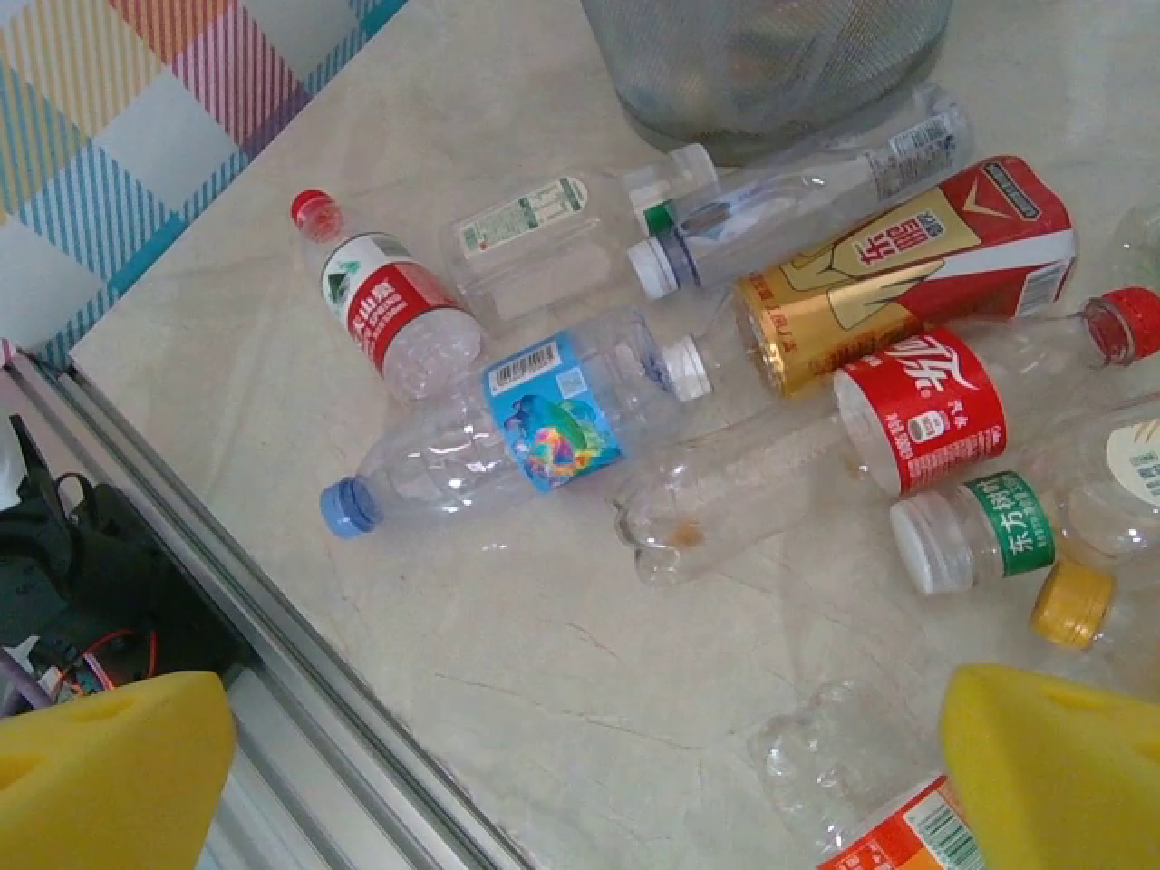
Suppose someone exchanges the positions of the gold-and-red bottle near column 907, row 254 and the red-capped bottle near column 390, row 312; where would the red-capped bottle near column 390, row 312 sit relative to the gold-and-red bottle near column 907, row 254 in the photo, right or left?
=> right
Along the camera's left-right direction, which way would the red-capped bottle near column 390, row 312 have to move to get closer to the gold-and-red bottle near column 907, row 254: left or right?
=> right
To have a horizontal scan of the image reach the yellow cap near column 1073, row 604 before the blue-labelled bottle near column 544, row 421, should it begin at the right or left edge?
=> right
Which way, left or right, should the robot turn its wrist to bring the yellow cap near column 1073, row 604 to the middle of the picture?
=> right
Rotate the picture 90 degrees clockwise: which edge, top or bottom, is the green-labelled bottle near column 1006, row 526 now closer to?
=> bottom
